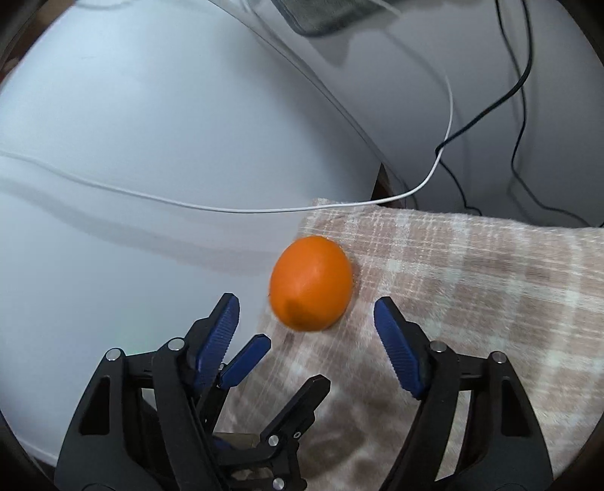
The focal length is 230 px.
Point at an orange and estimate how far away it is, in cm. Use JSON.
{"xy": [311, 278], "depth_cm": 15.6}
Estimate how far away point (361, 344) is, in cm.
16.5
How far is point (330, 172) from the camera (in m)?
0.293
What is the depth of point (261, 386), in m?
0.212
